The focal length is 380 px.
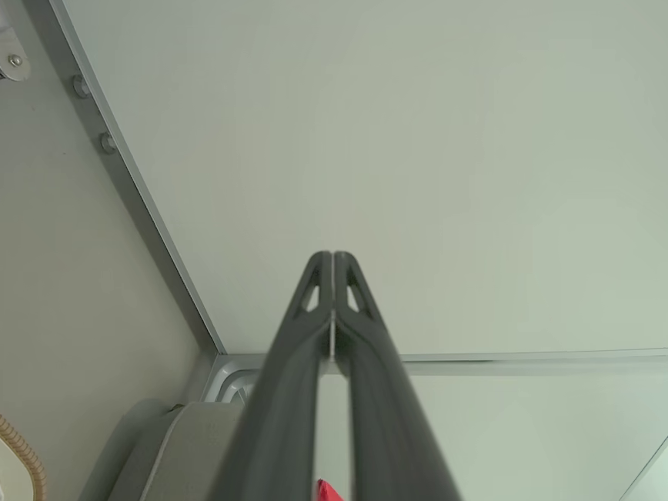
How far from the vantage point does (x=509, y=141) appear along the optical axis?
55.4 centimetres

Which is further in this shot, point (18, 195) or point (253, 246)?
point (253, 246)

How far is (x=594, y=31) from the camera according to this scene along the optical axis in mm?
455

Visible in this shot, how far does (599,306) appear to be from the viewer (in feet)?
2.393

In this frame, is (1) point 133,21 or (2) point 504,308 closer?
(1) point 133,21

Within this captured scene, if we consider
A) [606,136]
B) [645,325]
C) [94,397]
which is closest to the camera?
[606,136]

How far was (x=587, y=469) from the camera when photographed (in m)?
1.081

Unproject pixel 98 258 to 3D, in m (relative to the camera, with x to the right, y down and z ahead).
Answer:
(-0.418, 0.015, 0.645)

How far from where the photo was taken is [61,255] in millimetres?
567

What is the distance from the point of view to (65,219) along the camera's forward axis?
0.578 metres

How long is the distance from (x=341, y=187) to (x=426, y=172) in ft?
0.457

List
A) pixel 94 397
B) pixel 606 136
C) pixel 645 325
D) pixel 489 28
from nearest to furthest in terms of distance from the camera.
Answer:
pixel 489 28 → pixel 606 136 → pixel 94 397 → pixel 645 325

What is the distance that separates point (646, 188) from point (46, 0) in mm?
973

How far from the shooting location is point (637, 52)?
463 mm

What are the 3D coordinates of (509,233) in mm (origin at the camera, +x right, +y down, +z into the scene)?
(301, -30, 652)

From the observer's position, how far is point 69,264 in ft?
1.912

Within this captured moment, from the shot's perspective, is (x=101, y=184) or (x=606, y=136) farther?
(x=101, y=184)

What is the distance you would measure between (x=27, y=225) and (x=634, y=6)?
0.844 metres

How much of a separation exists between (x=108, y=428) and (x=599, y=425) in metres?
1.111

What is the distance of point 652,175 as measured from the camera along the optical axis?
557mm

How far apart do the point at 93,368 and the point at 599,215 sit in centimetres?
87.8

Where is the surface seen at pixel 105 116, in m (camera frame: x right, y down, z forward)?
(-0.370, -0.218, 0.584)

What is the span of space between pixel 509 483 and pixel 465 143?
1.130 meters
